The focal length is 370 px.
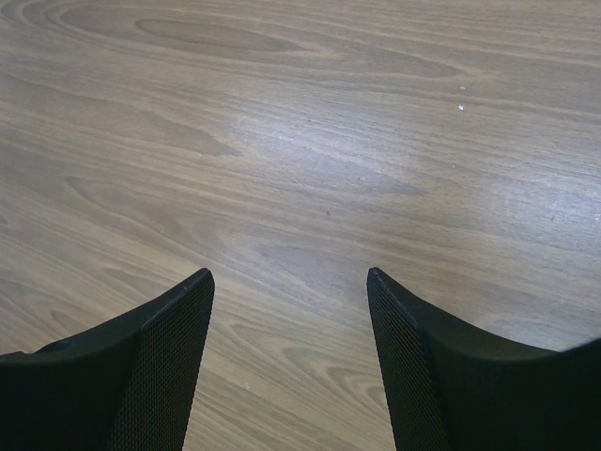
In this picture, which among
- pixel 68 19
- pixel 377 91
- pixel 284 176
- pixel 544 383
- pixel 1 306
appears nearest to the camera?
pixel 544 383

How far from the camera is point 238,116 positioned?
272mm

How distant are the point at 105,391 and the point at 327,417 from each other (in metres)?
0.223

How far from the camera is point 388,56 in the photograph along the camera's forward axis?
229 mm

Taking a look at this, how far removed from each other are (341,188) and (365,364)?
119 mm

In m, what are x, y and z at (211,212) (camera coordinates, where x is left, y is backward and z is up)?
(0.071, -0.286, 0.011)

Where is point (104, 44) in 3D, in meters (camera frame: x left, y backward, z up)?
(0.174, -0.320, 0.160)

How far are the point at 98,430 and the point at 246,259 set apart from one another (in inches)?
8.23

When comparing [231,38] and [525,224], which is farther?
[231,38]

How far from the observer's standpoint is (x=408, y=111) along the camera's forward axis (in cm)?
22.6

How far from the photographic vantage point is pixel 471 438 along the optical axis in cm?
6.3

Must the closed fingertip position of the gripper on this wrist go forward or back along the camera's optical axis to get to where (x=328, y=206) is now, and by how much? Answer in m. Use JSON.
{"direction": "forward", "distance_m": 0.101}

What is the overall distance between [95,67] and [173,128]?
10.7 cm

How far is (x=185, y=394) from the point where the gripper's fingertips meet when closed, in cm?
5.7

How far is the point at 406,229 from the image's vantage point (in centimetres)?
23.1

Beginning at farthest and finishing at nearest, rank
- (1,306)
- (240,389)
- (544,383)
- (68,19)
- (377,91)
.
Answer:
(1,306) > (68,19) > (240,389) > (377,91) > (544,383)

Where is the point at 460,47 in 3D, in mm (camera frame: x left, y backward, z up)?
(-92, -213, 105)

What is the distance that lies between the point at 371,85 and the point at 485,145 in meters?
0.078

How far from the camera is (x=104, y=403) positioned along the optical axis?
69 millimetres

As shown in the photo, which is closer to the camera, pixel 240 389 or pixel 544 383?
pixel 544 383

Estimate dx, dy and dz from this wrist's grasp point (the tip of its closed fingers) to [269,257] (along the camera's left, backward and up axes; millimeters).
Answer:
(18, -120, -2)

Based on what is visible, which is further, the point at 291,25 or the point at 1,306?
the point at 1,306

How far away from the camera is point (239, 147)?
0.896 feet

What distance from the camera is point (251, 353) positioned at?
28.0 centimetres

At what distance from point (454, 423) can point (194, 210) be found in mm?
258

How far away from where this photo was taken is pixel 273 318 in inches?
10.66

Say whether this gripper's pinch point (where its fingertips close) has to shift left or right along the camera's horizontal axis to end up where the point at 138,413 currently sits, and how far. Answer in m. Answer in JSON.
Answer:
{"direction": "left", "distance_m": 0.031}
